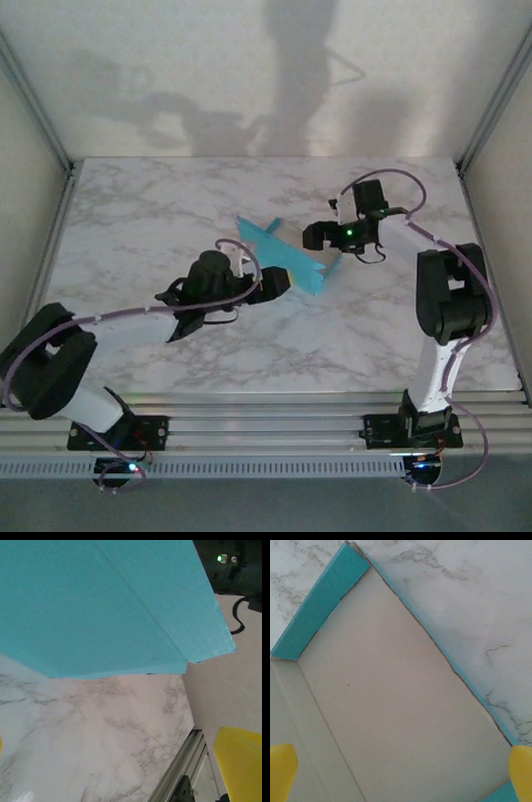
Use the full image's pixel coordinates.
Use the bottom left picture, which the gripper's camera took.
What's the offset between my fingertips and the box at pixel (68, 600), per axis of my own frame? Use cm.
left by 2.1 cm, then up by 4.9 cm, then forward by 4.9 cm

